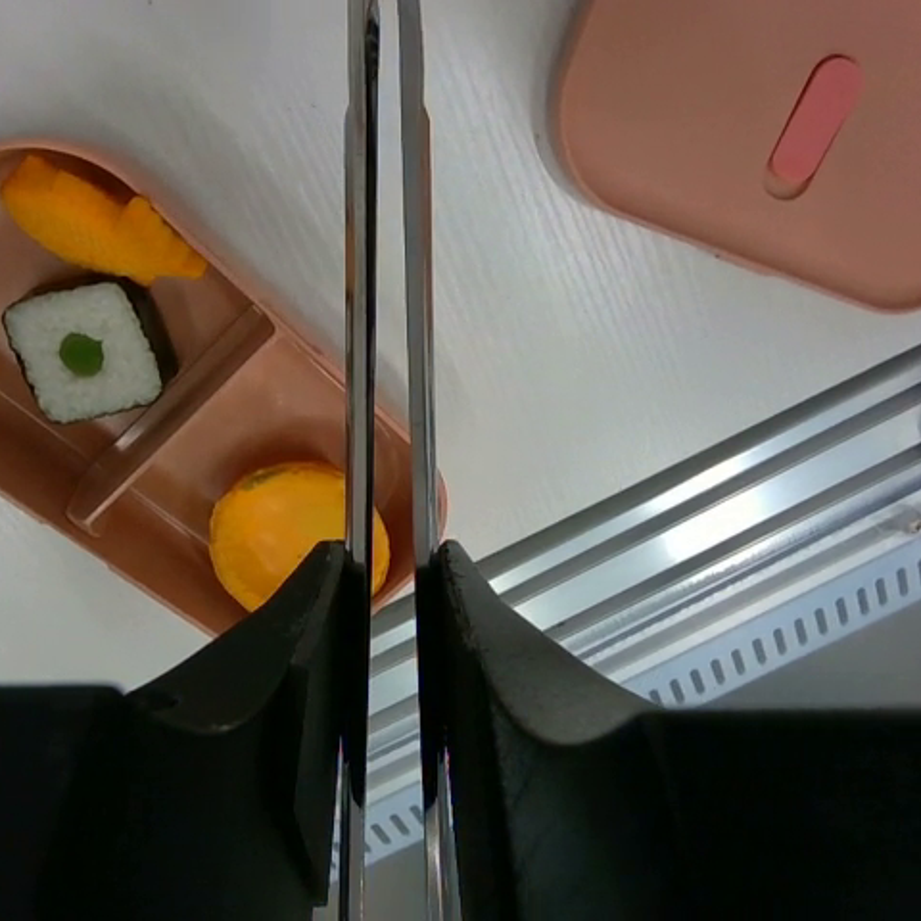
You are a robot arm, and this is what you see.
Input: For my lab report, what is the width of the rice roll?
Output: about 0.045 m
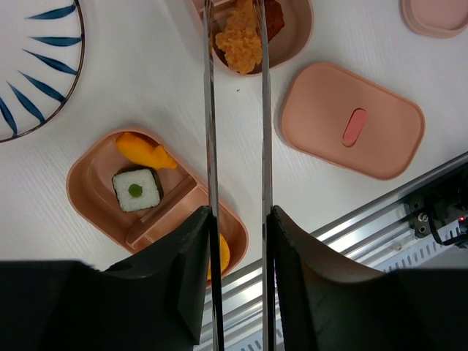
Input: For my lab report, what is the width of the lid at <340, 118>?
Output: about 0.102 m
